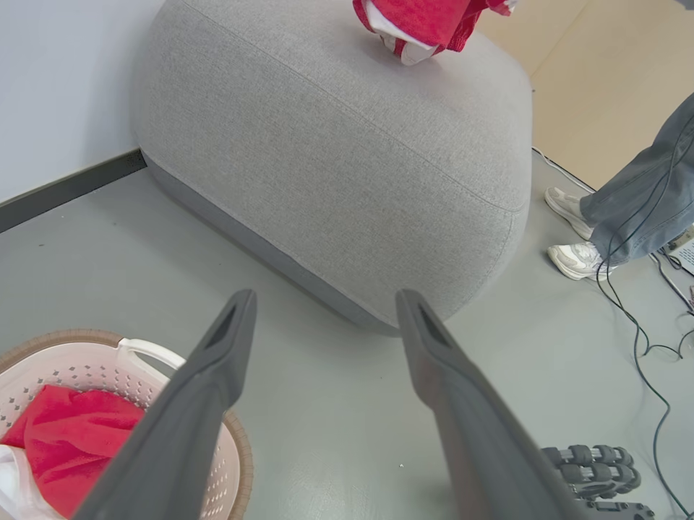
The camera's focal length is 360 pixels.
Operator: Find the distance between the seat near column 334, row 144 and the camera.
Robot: 39.6 cm
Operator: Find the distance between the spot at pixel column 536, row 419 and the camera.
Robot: 66.7 cm
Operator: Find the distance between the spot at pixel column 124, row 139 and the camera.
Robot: 55.6 cm
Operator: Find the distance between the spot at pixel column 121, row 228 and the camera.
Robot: 52.8 cm
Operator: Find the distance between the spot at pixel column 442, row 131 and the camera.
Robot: 40.1 cm
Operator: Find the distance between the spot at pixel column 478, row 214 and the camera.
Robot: 40.0 cm
